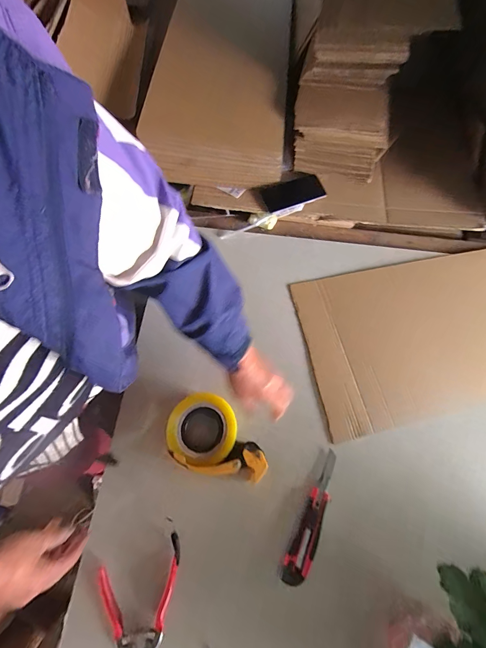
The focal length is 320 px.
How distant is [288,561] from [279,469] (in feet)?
0.426

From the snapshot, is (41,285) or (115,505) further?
(115,505)

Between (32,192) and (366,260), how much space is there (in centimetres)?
75.1

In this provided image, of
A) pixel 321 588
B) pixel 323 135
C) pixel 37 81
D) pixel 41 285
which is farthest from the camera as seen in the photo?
pixel 323 135

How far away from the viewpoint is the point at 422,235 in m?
0.852

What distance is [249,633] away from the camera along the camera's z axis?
550 mm

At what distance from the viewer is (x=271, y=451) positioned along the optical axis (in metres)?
0.636

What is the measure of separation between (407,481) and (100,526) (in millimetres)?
559

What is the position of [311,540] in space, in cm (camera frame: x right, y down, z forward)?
(11.8, 35.3, 58.0)

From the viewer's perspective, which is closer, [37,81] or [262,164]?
[37,81]

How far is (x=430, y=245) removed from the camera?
0.826 meters

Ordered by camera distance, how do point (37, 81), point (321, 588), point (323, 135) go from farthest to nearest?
point (323, 135)
point (321, 588)
point (37, 81)

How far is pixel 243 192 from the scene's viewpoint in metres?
0.795

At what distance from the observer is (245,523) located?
612 mm

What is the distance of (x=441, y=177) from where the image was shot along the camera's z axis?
936 millimetres

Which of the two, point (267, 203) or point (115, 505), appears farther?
point (267, 203)

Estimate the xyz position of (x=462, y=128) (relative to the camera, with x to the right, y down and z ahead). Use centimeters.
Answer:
(86.3, -77.0, 112.1)

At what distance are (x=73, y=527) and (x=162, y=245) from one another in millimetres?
416

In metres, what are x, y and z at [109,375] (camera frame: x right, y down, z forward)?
(-0.105, 0.038, 0.265)

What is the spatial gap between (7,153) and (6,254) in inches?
1.98

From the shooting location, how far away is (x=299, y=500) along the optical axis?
23.94 inches

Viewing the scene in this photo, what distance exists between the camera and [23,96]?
144 mm

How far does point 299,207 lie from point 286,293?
9.18 inches
